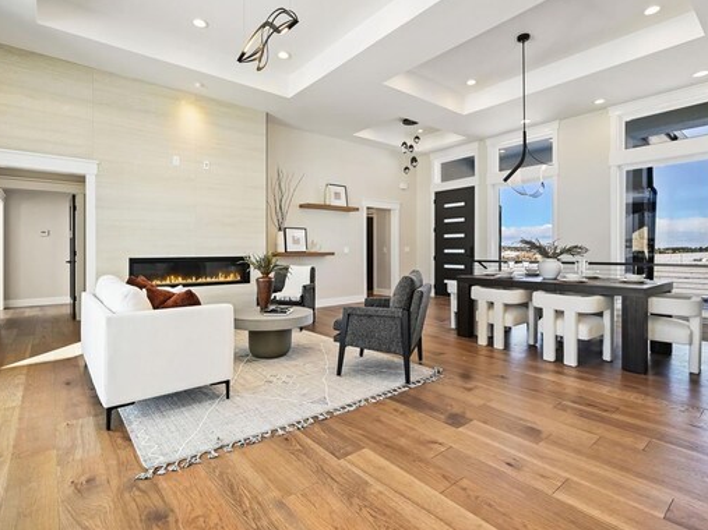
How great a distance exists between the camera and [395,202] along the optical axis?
870 centimetres

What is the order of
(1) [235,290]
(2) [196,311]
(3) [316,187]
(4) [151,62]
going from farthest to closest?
(3) [316,187]
(1) [235,290]
(4) [151,62]
(2) [196,311]

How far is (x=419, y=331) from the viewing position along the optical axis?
11.7 ft

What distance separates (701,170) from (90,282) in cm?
798

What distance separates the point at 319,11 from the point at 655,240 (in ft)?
17.7

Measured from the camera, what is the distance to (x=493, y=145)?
7386 millimetres

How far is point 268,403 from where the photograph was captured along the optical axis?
2.78 meters

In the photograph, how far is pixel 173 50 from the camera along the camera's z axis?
4679 mm

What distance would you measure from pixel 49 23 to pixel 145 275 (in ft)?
9.26

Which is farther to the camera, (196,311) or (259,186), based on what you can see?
(259,186)

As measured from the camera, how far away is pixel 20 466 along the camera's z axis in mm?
2027

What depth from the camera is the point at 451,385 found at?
316 cm

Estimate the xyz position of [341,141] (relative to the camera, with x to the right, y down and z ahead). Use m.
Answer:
(-0.24, -2.47, 7.81)

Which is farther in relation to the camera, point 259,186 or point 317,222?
point 317,222

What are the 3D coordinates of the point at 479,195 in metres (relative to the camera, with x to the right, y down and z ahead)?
(2.49, -1.37, 7.64)

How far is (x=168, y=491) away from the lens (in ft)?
5.92

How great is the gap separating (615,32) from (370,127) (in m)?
3.92

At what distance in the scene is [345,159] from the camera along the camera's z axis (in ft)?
25.9

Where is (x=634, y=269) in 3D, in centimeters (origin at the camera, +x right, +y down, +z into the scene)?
(417, 7, 566)

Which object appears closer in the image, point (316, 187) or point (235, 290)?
point (235, 290)

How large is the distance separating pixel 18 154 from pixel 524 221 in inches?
288

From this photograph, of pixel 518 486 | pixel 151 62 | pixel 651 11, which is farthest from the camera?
pixel 151 62

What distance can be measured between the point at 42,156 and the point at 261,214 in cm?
268
